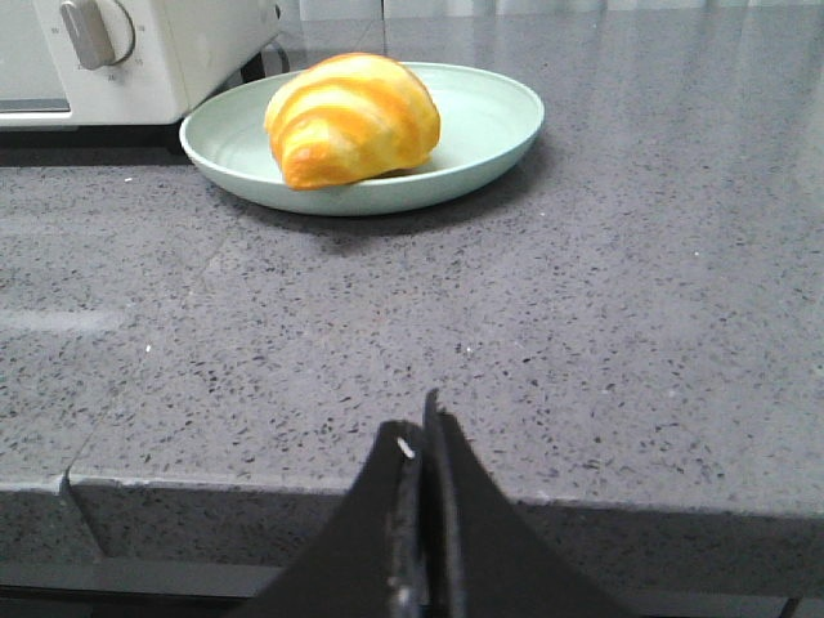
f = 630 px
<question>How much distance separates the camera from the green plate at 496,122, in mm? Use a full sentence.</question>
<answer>The green plate at 496,122 lies at roughly 379 millimetres from the camera.</answer>
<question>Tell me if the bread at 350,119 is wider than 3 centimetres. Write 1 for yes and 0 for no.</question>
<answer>1</answer>
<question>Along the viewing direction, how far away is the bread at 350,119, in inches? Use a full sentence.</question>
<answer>From the viewpoint of this photo, the bread at 350,119 is 10.4 inches away.</answer>
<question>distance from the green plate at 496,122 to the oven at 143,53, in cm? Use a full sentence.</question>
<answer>The green plate at 496,122 and the oven at 143,53 are 19.6 centimetres apart.</answer>
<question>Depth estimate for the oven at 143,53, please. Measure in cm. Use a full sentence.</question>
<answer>The range from the camera to the oven at 143,53 is 32.8 centimetres.</answer>
